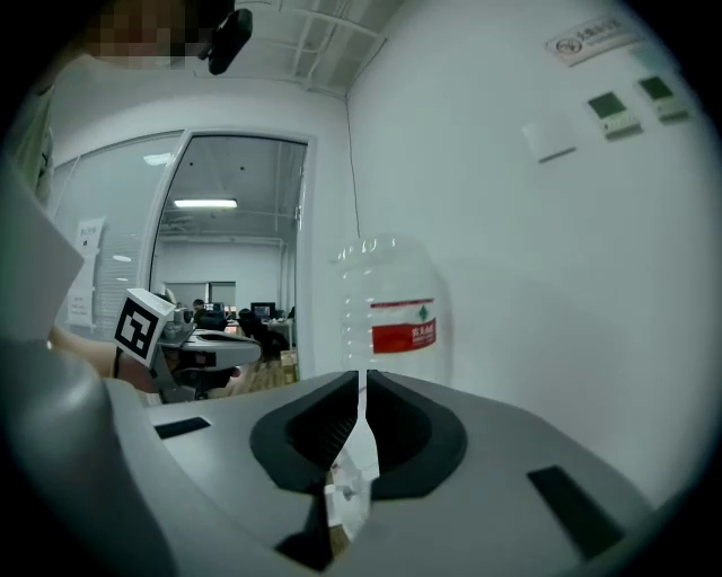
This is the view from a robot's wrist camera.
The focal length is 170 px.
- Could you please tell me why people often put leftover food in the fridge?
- The cold slows the growth of germs, so the food stays fresh for longer.
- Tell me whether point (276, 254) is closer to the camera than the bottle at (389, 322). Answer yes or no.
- No.
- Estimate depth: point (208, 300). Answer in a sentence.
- Seen from the camera, point (208, 300) lies at a depth of 11.6 feet.
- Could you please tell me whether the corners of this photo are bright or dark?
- Dark, nearly black
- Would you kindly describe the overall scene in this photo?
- This is a wide-angle view over a grey gripper with black jaws, inside a room with white walls. A large clear container with a red and white label stands ahead, and a doorway on the left opens onto a lit room with screens. A person is partly visible at the left, beside another device carrying a black-and-white square marker.
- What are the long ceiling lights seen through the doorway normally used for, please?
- Lighting up a room
